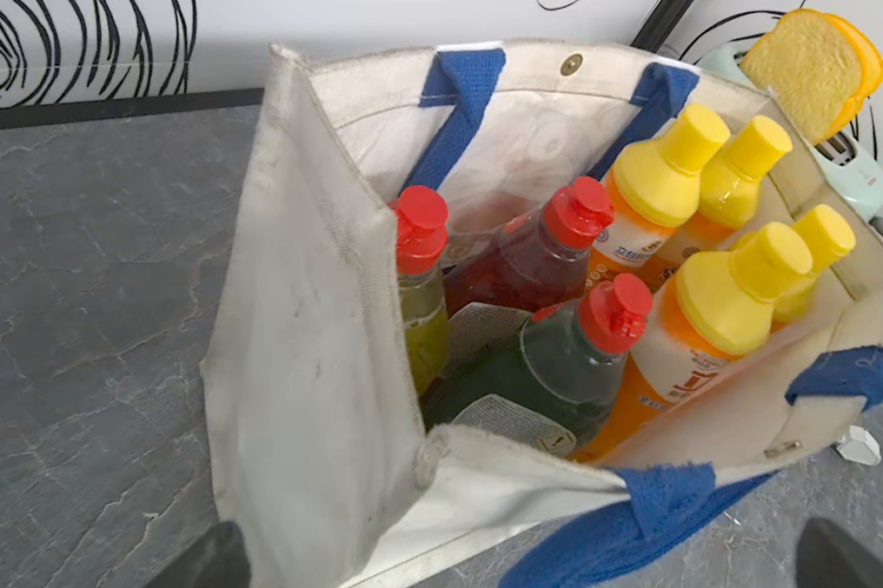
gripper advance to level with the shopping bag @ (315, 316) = 11.4cm
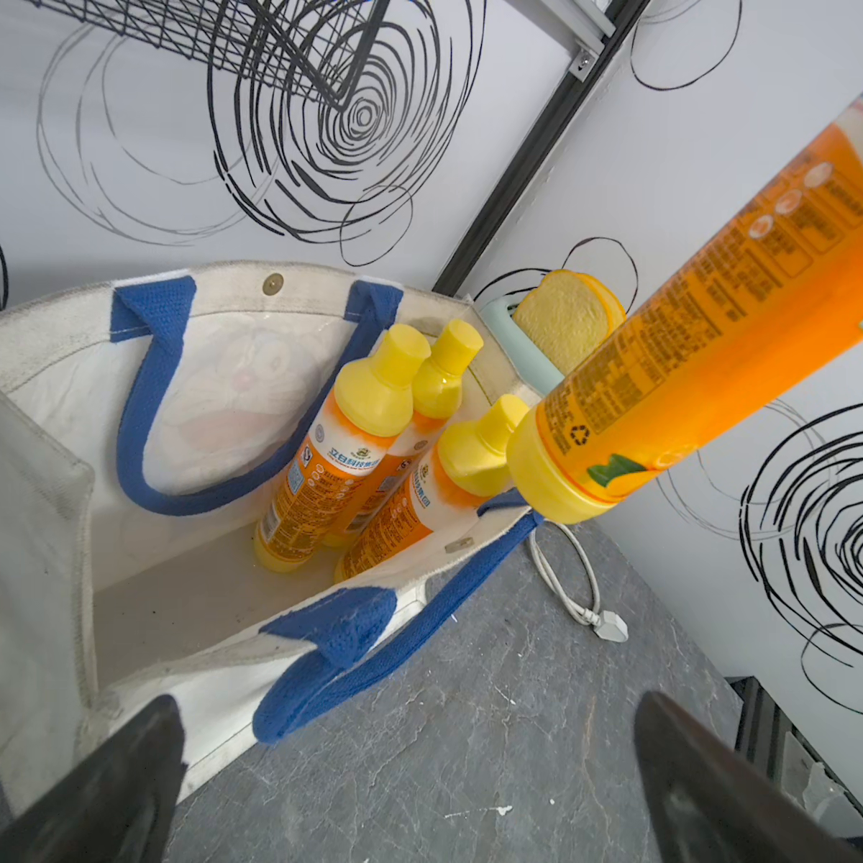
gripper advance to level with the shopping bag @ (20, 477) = 7.7cm
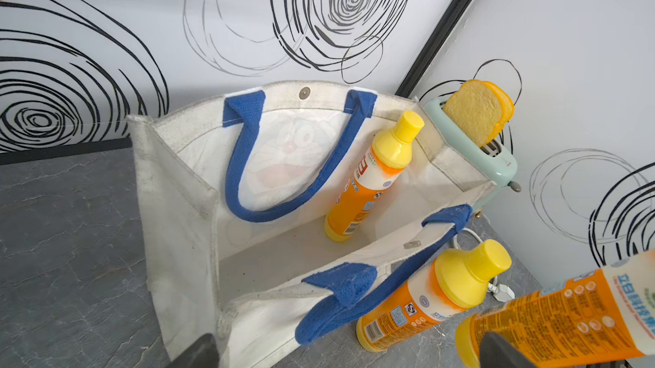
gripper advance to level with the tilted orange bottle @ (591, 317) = 7.0cm
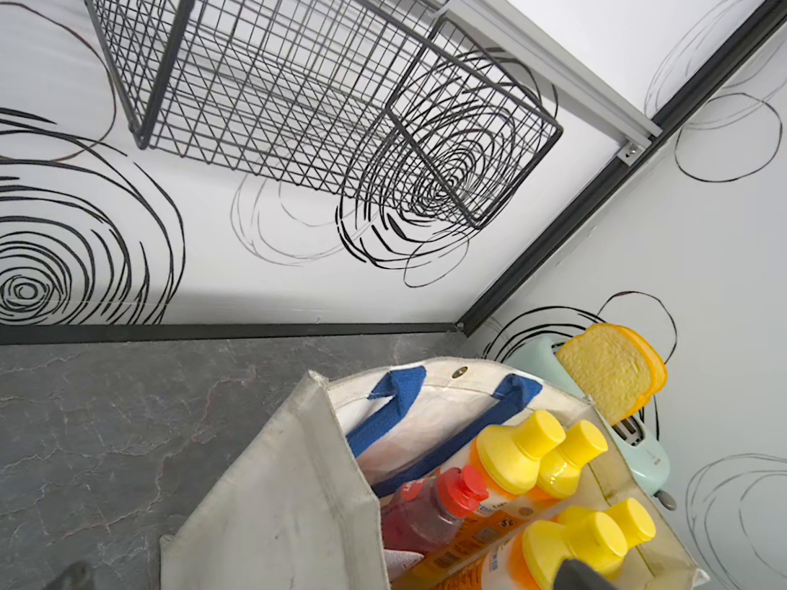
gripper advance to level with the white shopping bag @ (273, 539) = 12.9cm
